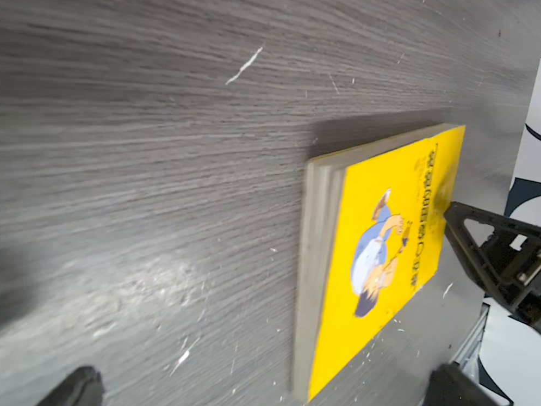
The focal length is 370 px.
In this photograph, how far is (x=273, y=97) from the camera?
0.16m

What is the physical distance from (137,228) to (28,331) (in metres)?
0.04

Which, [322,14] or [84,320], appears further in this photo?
[322,14]

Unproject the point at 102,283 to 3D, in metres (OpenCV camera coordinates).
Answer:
(-0.056, 0.025, 0.121)

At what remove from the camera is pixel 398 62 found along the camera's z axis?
0.24 metres

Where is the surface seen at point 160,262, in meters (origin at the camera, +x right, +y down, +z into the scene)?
(-0.041, 0.020, 0.136)

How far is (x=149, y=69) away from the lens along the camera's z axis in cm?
11.3

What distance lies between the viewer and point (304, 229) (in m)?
0.20

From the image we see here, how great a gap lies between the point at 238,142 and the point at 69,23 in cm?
7.3

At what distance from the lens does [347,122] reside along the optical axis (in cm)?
20.8

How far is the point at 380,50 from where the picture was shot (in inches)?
8.49

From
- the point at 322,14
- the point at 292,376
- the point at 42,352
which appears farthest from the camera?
the point at 292,376

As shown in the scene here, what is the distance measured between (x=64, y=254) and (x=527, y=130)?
81.1 cm

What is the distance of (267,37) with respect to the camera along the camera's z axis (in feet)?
0.48

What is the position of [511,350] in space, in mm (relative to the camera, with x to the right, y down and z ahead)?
(496, 281, 782)

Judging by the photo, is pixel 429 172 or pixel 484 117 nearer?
pixel 429 172

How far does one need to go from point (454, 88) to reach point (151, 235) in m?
0.31

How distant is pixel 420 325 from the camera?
425 millimetres

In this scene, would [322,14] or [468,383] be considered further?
[322,14]

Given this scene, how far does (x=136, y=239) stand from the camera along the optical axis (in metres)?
0.13

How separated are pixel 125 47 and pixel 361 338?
0.23m

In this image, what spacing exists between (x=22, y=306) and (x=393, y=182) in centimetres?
19.7

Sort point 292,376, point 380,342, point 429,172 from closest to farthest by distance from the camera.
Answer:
point 292,376
point 429,172
point 380,342
